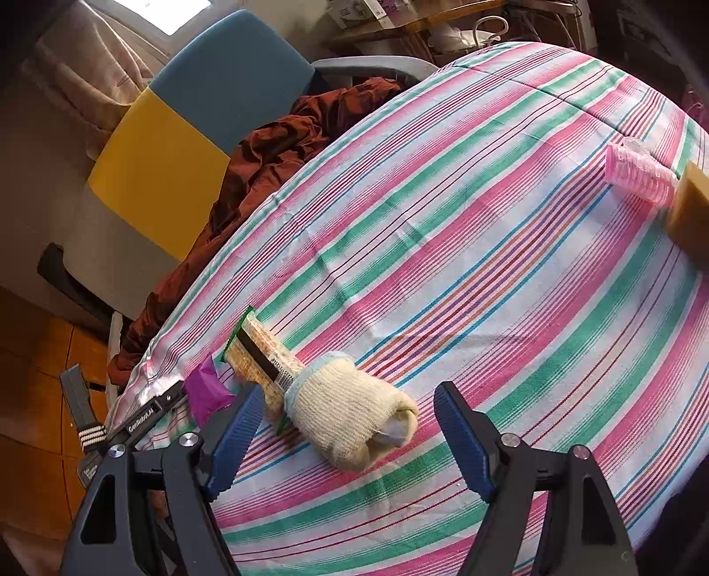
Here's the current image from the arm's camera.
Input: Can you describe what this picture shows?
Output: A gripper with two dark fingers is over a striped cloth that has a rolled cream bundle, a couple of packets and a few other items on it, with a chair beside it.
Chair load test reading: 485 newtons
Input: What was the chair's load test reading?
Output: 485 newtons
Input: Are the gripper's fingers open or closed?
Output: The gripper is open.
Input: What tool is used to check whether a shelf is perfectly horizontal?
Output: A spirit level
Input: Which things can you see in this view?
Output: There is a striped cloth, a rolled cream bundle, a snack-like packet, a purple wrapper, a pink item, a tan block, a chair and a dark red cloth.
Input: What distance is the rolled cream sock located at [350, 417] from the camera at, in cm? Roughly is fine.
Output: 13
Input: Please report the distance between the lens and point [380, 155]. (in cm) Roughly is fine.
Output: 25
